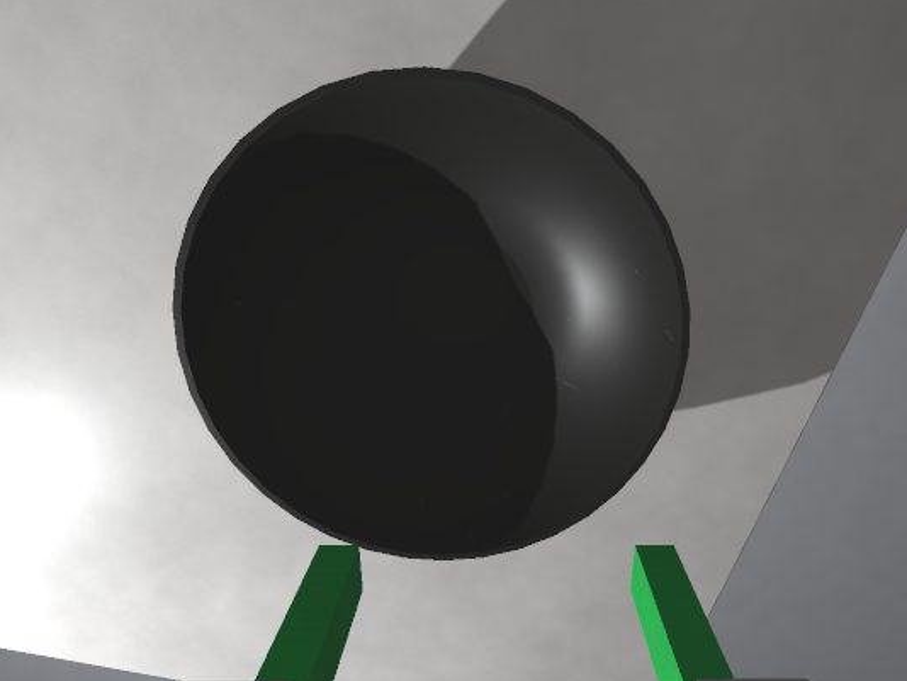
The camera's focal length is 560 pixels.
The gripper-frame move from the fingertips to the bowl @ (432, 313) is 0.03 m to the left, 0.03 m up and 0.14 m forward.
I need to move sideways to line up with the point at (624, 194), and the move is 0.05 m to the right.
To center on the point at (702, 428), the arm must translate right.
The distance separating the point at (450, 598) from the fingertips is 0.20 m.
To line up on the point at (624, 194), the camera view shows the gripper should go up.
